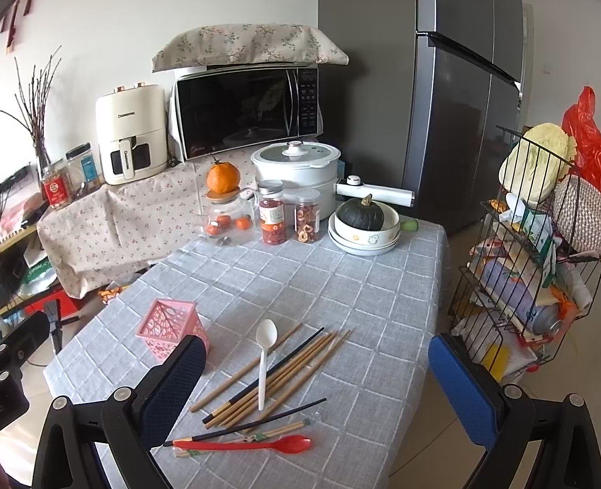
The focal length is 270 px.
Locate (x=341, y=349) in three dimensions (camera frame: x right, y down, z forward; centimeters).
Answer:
(6.4, 16.7, 39.8)

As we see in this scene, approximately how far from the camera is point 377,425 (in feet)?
0.934

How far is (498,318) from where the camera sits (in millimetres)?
452

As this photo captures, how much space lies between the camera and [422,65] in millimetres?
578

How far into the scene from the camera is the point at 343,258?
585mm

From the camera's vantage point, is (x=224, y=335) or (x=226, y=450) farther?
(x=224, y=335)

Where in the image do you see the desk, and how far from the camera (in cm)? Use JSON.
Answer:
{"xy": [360, 302], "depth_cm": 47.8}

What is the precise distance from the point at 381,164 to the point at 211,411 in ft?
2.864

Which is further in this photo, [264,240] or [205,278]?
[264,240]

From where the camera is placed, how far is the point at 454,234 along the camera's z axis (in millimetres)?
1089

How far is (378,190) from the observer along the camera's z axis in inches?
25.08

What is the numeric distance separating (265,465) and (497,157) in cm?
142.7

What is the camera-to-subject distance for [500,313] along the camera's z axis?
45.3 centimetres

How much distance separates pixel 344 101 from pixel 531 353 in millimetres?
1032

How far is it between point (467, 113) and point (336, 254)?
702 millimetres

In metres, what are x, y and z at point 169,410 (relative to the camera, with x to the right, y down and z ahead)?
(-0.048, 0.058, 0.073)

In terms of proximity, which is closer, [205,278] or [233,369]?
[233,369]

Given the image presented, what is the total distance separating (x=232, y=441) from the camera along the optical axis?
27.2cm
